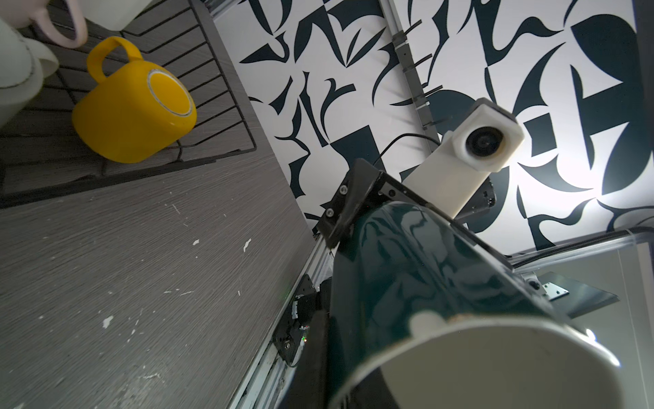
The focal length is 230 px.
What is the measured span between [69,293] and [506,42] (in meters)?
0.90

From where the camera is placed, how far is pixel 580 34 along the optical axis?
54.1 cm

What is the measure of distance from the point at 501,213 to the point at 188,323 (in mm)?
804

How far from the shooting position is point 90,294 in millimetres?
238

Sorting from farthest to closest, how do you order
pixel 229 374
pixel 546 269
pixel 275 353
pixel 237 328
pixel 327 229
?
1. pixel 546 269
2. pixel 275 353
3. pixel 237 328
4. pixel 229 374
5. pixel 327 229

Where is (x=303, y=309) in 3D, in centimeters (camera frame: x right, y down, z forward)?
(-7.0, 23.5, 50.2)

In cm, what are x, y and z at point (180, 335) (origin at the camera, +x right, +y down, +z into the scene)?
(-20.6, 17.3, 30.2)

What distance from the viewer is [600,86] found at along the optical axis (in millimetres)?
559

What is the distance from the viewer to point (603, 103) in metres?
0.57

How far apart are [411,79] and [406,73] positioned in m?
0.02

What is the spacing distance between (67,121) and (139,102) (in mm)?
119

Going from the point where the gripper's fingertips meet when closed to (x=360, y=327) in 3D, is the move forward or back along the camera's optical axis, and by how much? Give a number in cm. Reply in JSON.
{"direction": "back", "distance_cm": 3.0}

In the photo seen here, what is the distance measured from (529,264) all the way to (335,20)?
0.87 meters

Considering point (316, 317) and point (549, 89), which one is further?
point (549, 89)

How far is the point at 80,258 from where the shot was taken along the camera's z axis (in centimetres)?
24.0

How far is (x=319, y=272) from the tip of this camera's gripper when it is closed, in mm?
641

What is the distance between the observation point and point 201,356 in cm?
31.8

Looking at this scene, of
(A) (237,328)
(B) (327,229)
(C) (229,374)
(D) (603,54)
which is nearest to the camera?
(B) (327,229)

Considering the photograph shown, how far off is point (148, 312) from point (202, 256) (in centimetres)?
10.1

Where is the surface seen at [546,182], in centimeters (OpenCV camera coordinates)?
(59.3, -3.5, 63.8)

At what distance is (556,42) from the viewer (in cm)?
55.3

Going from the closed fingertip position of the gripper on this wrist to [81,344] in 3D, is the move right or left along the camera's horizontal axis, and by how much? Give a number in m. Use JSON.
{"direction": "left", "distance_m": 0.246}

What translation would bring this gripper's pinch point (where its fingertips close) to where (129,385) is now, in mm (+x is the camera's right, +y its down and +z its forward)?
(-219, 139, 149)

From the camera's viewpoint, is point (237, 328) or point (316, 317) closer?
point (316, 317)

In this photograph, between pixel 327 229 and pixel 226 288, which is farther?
pixel 226 288

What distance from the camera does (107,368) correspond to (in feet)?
0.76

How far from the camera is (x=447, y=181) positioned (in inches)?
6.91
